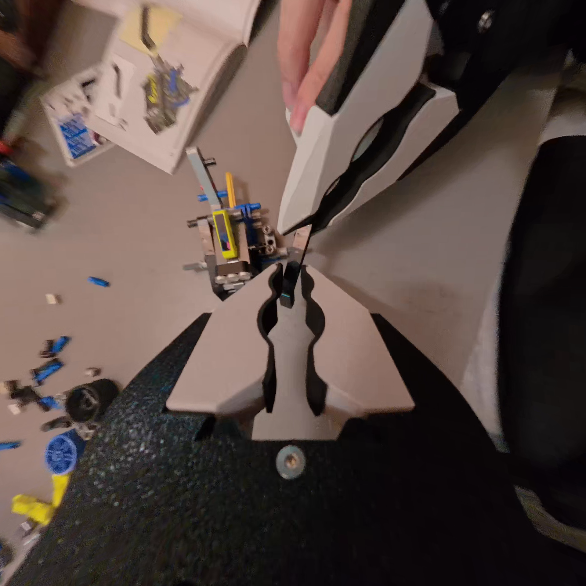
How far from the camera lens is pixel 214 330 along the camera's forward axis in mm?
88

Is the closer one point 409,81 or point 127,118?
point 409,81

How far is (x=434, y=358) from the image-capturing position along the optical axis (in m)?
0.19

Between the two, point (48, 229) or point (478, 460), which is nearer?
point (478, 460)

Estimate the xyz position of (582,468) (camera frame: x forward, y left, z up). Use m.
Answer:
(0.185, -0.217, -0.132)

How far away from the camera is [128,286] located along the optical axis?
0.720 ft

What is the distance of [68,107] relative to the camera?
9.38 inches

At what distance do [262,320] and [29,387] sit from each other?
265 mm

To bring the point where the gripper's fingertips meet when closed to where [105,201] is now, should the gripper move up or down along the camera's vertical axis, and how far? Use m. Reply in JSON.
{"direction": "up", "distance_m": 0.070}

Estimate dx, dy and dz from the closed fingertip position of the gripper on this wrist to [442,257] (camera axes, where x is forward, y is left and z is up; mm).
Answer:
(43, -119, 14)

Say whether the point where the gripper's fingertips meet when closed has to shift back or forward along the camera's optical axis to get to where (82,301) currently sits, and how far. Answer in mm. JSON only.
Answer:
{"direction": "forward", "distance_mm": 70}

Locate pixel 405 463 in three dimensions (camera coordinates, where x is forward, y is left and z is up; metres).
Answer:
(0.050, -0.023, -0.035)

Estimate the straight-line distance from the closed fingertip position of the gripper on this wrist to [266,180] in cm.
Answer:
10.7

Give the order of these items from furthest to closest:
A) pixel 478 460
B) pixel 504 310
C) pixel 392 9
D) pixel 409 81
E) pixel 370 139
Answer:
1. pixel 504 310
2. pixel 370 139
3. pixel 409 81
4. pixel 392 9
5. pixel 478 460

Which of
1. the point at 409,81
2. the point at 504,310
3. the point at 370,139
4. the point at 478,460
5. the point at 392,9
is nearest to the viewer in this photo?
the point at 478,460

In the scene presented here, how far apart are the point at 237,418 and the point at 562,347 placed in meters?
0.24

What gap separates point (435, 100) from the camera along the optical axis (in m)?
0.11

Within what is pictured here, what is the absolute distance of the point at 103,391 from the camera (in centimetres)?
20.0

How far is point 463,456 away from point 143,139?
11.88 inches

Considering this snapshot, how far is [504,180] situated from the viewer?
0.20 m

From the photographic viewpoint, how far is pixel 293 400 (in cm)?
19.8

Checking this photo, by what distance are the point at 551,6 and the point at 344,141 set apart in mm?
92

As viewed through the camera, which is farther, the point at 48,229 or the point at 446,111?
the point at 48,229

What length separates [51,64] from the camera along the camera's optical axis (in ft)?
0.80

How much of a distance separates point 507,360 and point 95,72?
471mm

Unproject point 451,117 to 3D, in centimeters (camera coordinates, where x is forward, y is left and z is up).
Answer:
(12.1, -7.8, 8.7)
